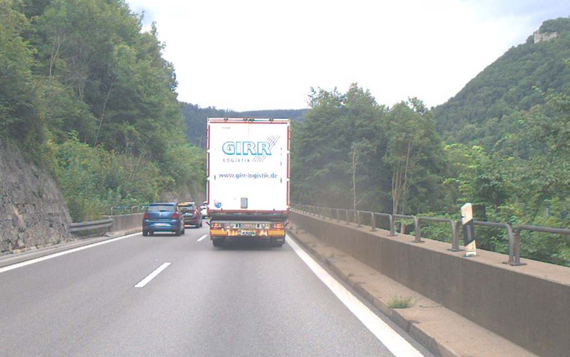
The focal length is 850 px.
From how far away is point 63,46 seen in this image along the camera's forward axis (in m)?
74.6

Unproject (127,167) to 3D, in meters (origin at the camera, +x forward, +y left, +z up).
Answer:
(74.25, 13.89, 0.90)

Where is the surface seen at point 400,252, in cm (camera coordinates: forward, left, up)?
(1496, -201, -124)

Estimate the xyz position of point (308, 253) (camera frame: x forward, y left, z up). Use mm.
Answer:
(25092, -689, -2123)

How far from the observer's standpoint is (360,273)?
16740 mm

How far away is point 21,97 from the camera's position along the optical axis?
27.9 m

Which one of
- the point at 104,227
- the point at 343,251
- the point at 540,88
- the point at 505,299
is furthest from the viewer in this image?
the point at 104,227

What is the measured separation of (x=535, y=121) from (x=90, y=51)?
57432 millimetres

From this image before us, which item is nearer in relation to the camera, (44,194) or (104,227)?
(44,194)

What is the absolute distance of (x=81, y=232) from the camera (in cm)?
3375

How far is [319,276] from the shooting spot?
17.6m

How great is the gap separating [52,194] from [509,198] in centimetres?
1621

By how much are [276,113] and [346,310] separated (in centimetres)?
1388

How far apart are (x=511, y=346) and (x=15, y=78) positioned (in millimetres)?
22523

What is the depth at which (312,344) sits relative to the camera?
933 centimetres

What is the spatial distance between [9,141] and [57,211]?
4233 millimetres

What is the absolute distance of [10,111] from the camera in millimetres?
27532

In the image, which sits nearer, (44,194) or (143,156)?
(44,194)

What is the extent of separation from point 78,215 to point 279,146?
11.7m

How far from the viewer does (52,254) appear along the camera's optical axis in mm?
23218

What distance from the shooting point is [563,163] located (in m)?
24.7

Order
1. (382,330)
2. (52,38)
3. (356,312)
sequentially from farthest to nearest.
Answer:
(52,38)
(356,312)
(382,330)

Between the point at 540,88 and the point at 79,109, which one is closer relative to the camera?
the point at 540,88
